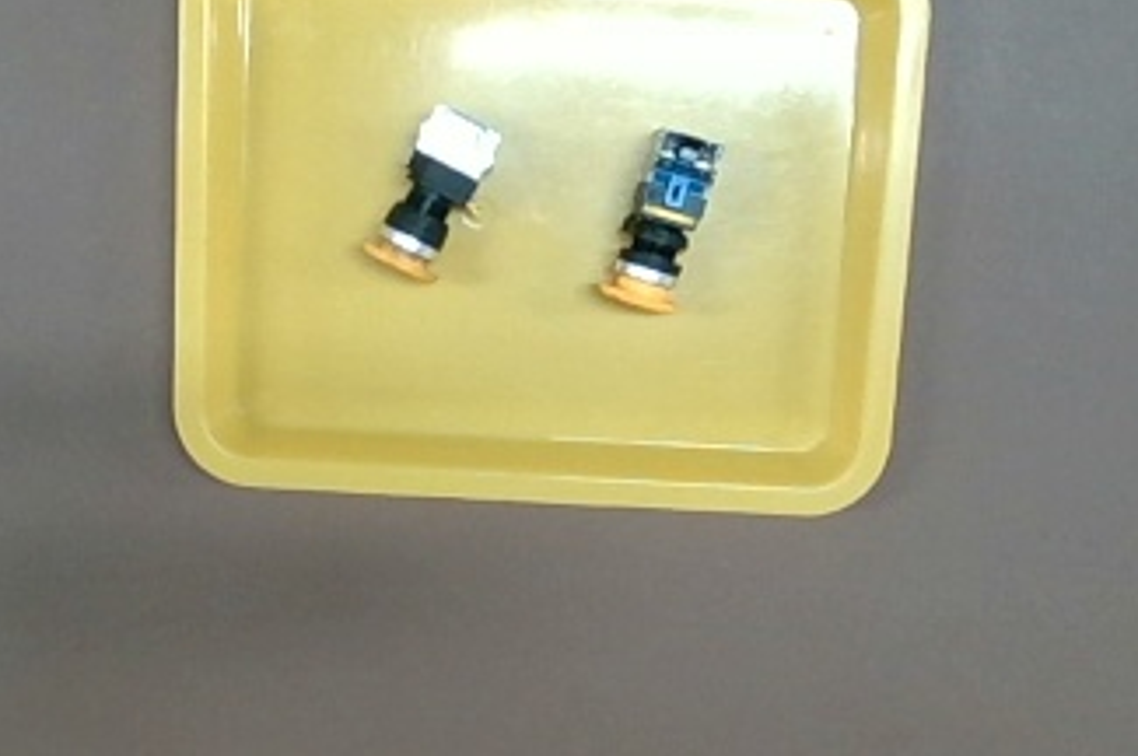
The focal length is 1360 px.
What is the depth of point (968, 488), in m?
0.652
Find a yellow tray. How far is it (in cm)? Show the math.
Pixel: (583, 36)
Endpoints: (180, 192), (907, 226)
Size in pixels = √((907 - 180)² + (226 - 192)²) = 728 px
Actual size ≈ 33.2 cm
Distance from the camera = focal length × actual size / size in pixels = 1360 × 33.2 / 728 = 62.0 cm
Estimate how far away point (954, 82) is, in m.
0.626
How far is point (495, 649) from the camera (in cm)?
67.4
